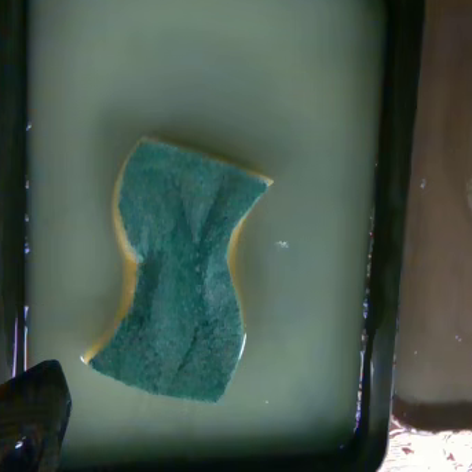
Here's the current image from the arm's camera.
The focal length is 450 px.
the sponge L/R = left
